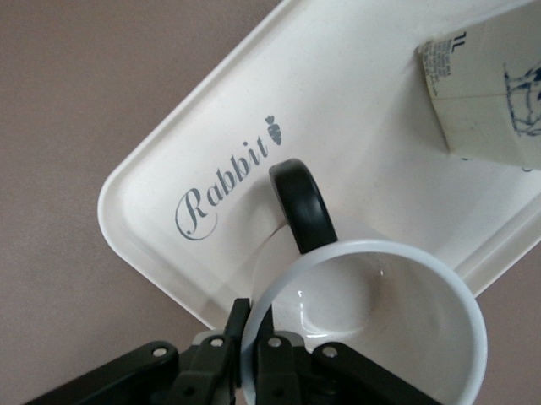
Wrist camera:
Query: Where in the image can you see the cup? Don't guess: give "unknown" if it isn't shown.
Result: column 372, row 329
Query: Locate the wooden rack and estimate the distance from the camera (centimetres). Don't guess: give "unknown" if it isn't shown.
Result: unknown
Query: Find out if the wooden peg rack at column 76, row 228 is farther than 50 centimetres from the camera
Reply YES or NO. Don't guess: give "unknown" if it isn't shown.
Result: unknown
